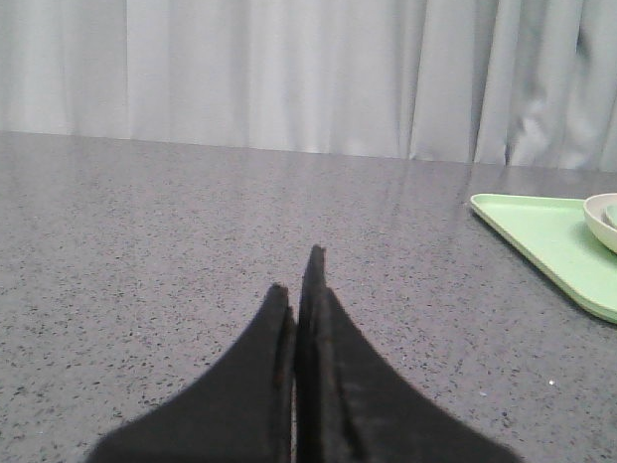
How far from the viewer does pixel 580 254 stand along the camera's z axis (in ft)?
1.452

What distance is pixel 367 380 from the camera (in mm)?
78

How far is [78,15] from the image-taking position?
66.8 cm

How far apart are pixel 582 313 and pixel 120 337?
0.307 metres

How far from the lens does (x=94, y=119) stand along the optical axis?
727 mm

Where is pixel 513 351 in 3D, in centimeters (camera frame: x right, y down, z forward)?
(12.3, 7.2, 29.9)

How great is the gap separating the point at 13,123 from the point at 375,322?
668mm

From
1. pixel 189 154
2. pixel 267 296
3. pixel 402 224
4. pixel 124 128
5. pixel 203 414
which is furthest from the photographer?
pixel 124 128

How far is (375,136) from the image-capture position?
76.7 centimetres

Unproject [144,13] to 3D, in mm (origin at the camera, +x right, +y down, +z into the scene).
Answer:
(-229, -305, 673)

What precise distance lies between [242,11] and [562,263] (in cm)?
52.9

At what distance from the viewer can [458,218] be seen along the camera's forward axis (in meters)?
0.523

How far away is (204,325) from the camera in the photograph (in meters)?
0.297

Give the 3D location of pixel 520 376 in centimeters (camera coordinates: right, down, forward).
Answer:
(11.8, 8.0, 27.7)

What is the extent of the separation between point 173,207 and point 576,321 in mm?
358

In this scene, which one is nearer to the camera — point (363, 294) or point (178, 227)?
point (363, 294)

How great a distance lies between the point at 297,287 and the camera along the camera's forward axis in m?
0.351

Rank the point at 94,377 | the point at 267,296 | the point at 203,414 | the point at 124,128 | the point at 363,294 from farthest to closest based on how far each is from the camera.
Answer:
the point at 124,128, the point at 363,294, the point at 94,377, the point at 267,296, the point at 203,414

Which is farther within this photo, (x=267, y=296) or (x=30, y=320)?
(x=30, y=320)

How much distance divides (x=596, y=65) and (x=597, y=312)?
22.52 inches

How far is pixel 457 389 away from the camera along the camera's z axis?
261mm

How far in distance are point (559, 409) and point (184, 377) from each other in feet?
0.628
